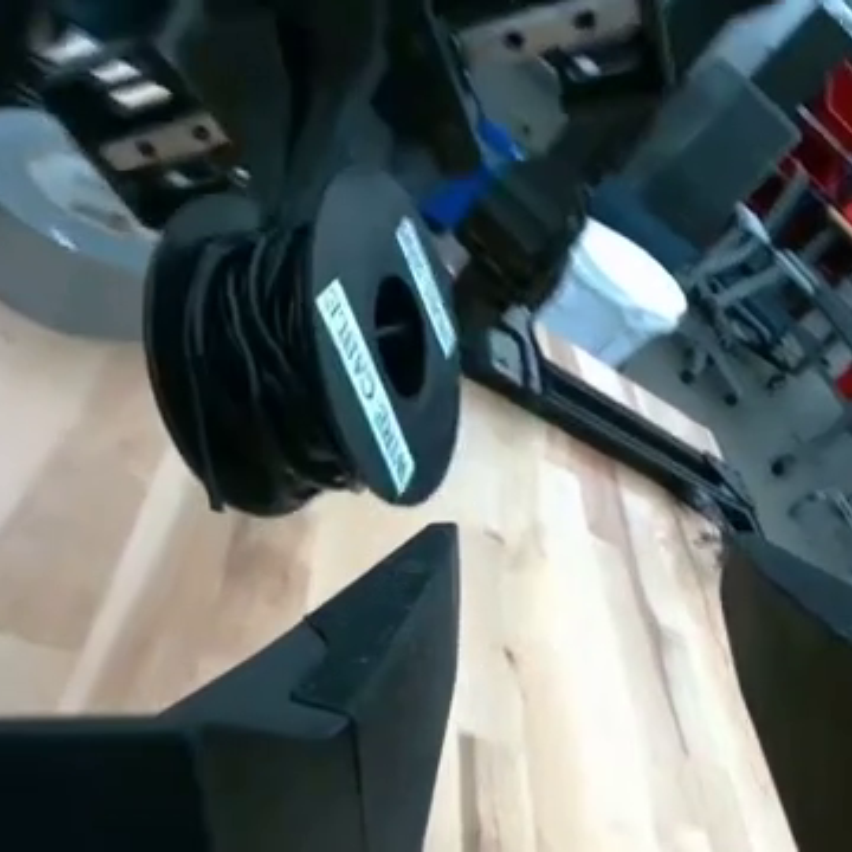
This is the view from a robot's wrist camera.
Is it false that the black coil sits right of the photo's centre?
yes
Which would a vertical shutter slit moving right-to-left across the frame expose last, the tape roll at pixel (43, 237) or the spool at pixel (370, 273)?
the tape roll
Treating the picture as a map oriented with north at the top, which is further south: the black coil or the tape roll?
the black coil
If the tape roll gets towed away from the middle of the image, which side goes first, left or right?
left
Suppose the picture were reflected as in a mirror. Where would the gripper sit relative to the black coil, right or left?
left
